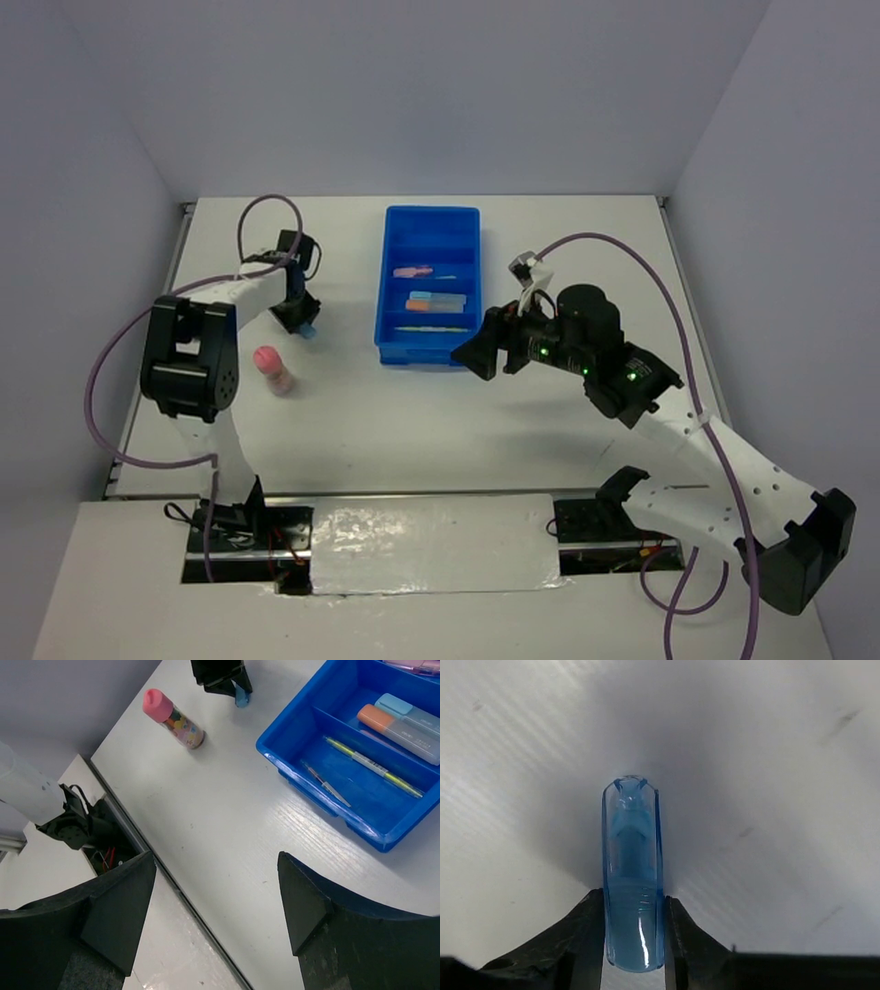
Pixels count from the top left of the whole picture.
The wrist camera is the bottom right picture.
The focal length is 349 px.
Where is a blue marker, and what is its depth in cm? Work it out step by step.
Position in the image: (631, 851)
Opposite edges: (630, 775), (635, 971)
Span in the image = sqrt((635 - 630)^2 + (971 - 775)^2) = 196 px
Physical span ≈ 8.4 cm
Distance from the camera = focal length * physical span / span in the image = 349 * 8.4 / 196 = 15.0 cm
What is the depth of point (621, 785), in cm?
13.2
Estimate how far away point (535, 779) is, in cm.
13.3
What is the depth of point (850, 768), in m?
0.137
